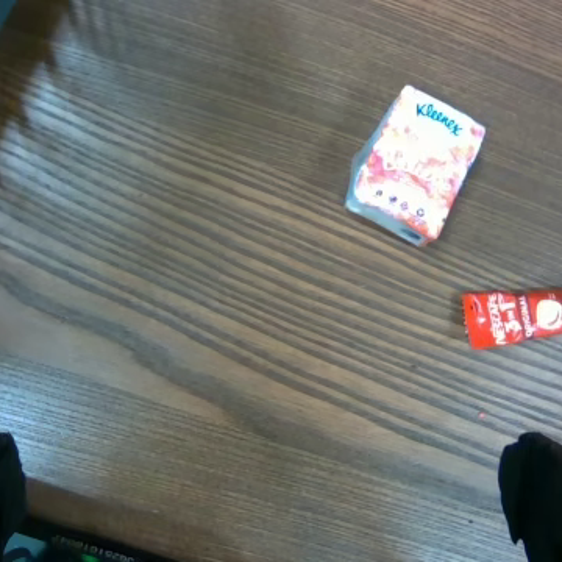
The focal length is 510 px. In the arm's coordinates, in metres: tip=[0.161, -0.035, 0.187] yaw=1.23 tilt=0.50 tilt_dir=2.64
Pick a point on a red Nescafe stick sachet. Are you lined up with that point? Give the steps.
Red Nescafe stick sachet: at (509, 317)
Spot straight below the gripper: (238, 351)
Gap right in the picture ~ 0.159 m
Gap up in the picture ~ 0.021 m
Picture right, in the arm's axes = (cos(yaw), sin(yaw)) = (cos(1.23), sin(1.23)) = (0.334, 0.942)
Picture up, in the arm's axes = (-sin(yaw), cos(yaw)) = (-0.942, 0.334)
Move = gap right * picture right + gap up * picture up = 0.159 * (0.334, 0.942) + 0.021 * (-0.942, 0.334) = (0.033, 0.157) m
Target = tip + move = (0.161, -0.035) + (0.033, 0.157) = (0.194, 0.122) m
Distance to move = sqrt(0.033**2 + 0.157**2) = 0.160 m
Lined up (within 0.02 m)? 0.160 >= 0.02, so no
